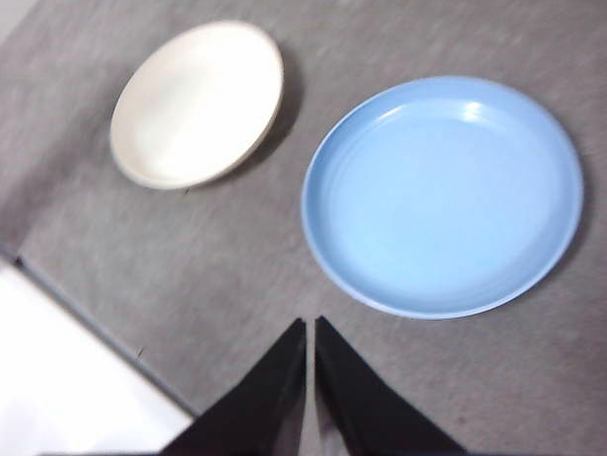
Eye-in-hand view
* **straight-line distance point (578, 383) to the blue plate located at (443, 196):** 15.4cm
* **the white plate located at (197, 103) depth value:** 48.4cm
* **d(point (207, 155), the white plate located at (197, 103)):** 7.5cm
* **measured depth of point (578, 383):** 27.7cm
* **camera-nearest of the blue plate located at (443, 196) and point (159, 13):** The blue plate located at (443, 196)
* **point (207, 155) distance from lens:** 44.7cm
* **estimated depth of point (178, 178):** 44.3cm
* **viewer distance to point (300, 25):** 48.2cm
